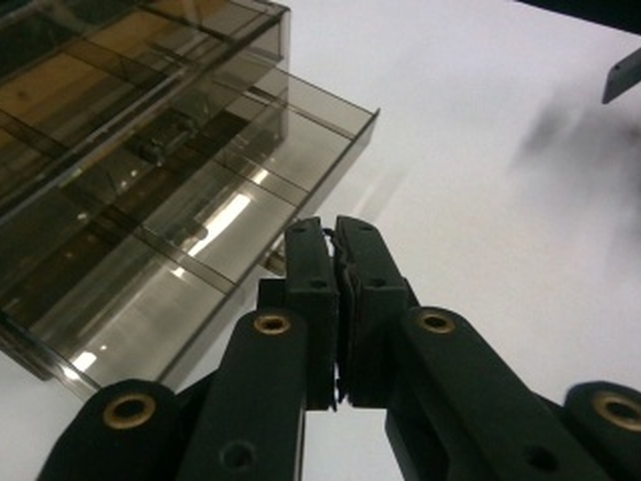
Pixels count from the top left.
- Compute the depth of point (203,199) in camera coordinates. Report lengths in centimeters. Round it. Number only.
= 27
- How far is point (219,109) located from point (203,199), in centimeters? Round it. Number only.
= 6
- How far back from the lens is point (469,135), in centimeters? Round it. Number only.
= 37
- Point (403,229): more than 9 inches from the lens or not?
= yes
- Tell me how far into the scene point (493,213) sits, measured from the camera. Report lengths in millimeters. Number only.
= 318
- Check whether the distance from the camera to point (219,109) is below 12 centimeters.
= no
